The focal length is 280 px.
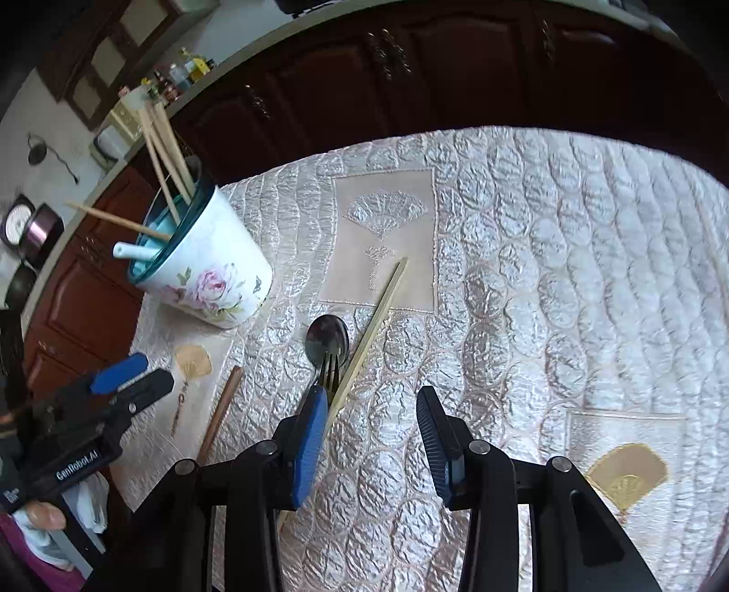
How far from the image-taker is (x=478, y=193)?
0.20 metres

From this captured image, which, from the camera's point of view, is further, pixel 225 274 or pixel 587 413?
pixel 225 274

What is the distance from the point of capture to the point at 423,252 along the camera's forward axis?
21.7cm

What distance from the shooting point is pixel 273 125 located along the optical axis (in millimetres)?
701

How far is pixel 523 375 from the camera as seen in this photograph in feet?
0.50

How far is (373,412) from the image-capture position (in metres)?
0.18

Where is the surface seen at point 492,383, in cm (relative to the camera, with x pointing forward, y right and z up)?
(15.7, 7.6, -3.6)

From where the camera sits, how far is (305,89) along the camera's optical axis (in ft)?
1.91

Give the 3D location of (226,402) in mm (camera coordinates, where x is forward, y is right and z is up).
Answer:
(221, -125, -70)

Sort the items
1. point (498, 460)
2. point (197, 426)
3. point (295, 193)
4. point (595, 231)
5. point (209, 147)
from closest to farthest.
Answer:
1. point (498, 460)
2. point (595, 231)
3. point (197, 426)
4. point (295, 193)
5. point (209, 147)

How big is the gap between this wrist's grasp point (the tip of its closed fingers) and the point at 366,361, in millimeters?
68

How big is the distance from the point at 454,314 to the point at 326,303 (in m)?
0.10

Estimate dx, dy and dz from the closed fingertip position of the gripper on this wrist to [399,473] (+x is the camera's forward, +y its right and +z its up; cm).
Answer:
(2.3, 1.8, -5.4)

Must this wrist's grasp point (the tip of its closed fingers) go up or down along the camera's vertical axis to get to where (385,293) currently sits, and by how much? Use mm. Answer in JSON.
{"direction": "up", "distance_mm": 60}

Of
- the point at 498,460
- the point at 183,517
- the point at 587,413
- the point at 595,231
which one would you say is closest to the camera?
the point at 183,517

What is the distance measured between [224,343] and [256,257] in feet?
0.30

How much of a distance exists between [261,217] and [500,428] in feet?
1.03

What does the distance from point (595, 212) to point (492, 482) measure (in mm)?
225

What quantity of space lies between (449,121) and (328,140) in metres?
0.38

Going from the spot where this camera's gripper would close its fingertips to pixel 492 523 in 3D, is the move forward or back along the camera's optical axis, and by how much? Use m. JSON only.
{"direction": "back", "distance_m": 0.081}

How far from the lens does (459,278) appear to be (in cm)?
19.8

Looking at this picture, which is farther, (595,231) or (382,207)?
(382,207)

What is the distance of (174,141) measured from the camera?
0.584ft

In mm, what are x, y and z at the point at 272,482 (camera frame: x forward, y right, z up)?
(64, -26, -43)

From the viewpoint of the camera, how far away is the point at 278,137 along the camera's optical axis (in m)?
0.74

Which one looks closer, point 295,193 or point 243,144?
point 295,193

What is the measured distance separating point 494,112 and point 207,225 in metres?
0.79
